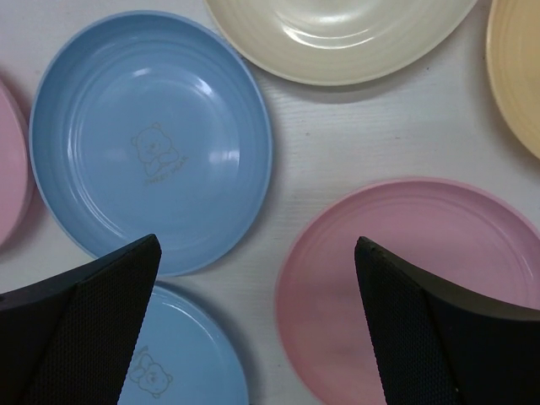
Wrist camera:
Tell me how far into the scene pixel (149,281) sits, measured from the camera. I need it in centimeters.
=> Roughly 13.8cm.
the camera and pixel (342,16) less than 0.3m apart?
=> Yes.
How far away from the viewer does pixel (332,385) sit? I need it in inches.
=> Roughly 10.9in.
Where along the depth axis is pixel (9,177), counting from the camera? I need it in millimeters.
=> Roughly 294mm.
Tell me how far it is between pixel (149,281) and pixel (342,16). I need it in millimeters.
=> Roughly 217mm.
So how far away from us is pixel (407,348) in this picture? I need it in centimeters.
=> Roughly 9.2cm.
